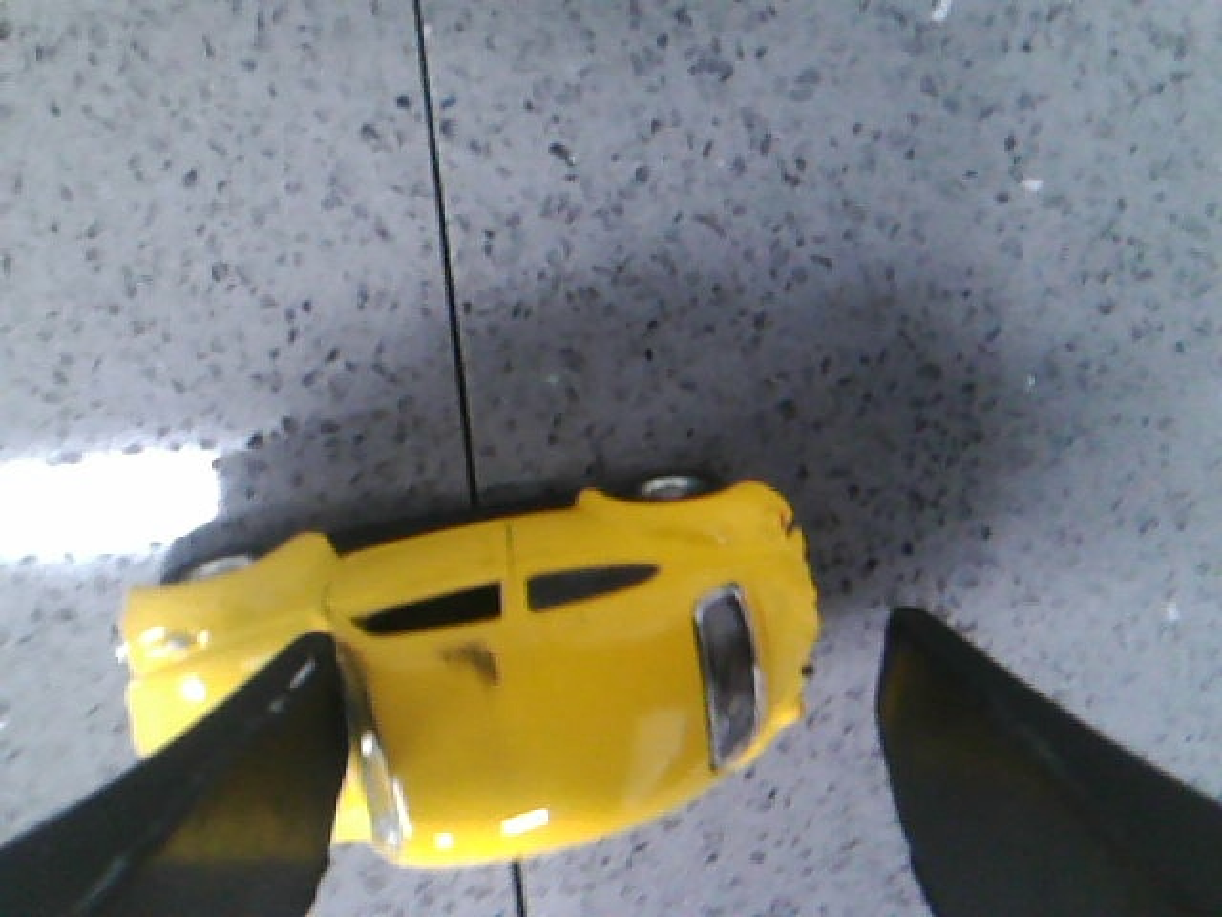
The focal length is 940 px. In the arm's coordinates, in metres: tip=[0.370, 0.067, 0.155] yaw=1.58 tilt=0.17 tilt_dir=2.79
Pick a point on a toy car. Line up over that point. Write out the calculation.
Toy car: pixel (566, 669)
Spot straight below the gripper: (629, 694)
Error right in the image ≈ -0.008 m
Error up in the image ≈ 0.004 m
Image right, in the arm's axes = (cos(yaw), sin(yaw)) = (cos(1.58), sin(1.58)) = (-0.009, 1.000)
Image up, in the arm's axes = (-sin(yaw), cos(yaw)) = (-1.000, -0.009)
Move = error right × image right + error up × image up = -0.008 × (-0.009, 1.000) + 0.004 × (-1.000, -0.009) = (-0.004, -0.008) m
Target = tip + move = (0.370, 0.067) + (-0.004, -0.008) = (0.366, 0.059) m
Length of the move = √((-0.004)² + (-0.008)²) = 0.009 m
Lined up already (within 0.02 m)? 0.009 < 0.02, so yes
